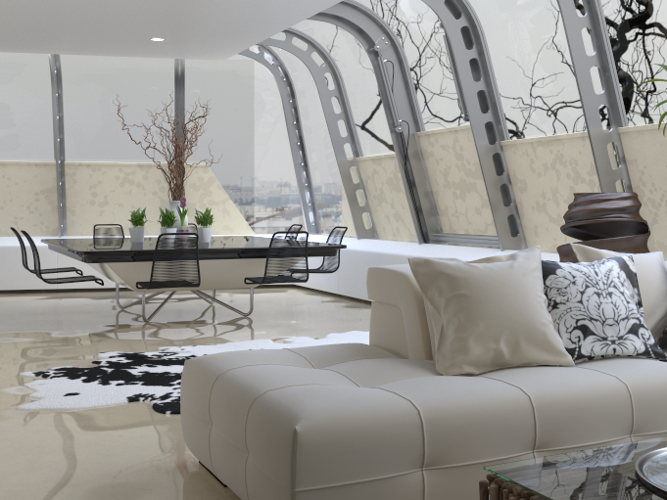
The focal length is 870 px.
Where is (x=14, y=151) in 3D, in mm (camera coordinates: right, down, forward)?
(-4187, -1308, 11639)

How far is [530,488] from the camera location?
2.21 metres

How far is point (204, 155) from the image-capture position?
12.1 m

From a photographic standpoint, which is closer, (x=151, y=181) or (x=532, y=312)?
(x=532, y=312)

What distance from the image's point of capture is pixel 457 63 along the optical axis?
25.2 ft

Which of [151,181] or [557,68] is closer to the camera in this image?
[557,68]

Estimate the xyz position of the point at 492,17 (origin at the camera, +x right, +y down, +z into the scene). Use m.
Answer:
(1.39, -2.04, 7.46)

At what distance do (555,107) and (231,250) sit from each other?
313 centimetres

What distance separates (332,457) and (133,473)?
1.38 m

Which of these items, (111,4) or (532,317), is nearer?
(532,317)

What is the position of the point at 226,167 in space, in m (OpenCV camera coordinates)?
(-1.48, -1.15, 12.18)

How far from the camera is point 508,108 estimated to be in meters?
7.69

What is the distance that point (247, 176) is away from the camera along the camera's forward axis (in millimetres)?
12264

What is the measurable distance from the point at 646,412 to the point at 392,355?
3.77 ft

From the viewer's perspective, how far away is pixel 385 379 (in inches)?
134

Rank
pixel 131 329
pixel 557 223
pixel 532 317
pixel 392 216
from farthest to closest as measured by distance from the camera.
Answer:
1. pixel 392 216
2. pixel 131 329
3. pixel 557 223
4. pixel 532 317

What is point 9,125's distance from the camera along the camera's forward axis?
37.8ft

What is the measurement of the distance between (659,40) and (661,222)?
1.36m

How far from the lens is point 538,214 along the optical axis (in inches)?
303

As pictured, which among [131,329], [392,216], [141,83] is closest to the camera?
[131,329]

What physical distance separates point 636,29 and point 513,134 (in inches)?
73.1

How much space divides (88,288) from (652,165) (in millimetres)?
7841

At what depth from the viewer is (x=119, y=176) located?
468 inches
